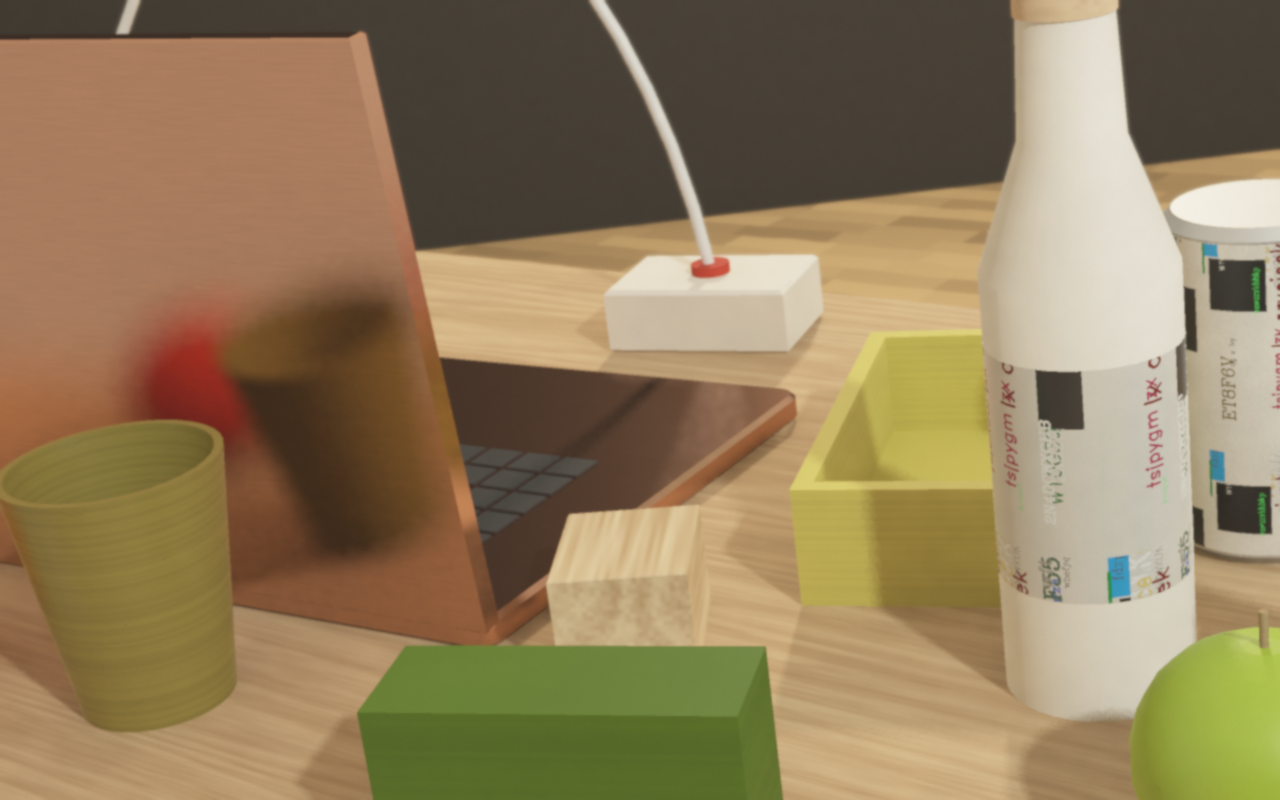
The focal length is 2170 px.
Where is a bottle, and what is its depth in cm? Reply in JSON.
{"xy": [1084, 384], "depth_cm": 63.1}
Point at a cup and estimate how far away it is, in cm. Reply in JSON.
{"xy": [131, 567], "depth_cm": 71.3}
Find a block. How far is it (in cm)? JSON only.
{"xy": [631, 579], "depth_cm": 72.0}
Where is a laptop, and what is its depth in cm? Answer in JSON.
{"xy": [304, 335], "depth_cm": 74.2}
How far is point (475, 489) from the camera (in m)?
0.877
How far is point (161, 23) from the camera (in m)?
3.658
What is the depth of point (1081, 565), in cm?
65.1
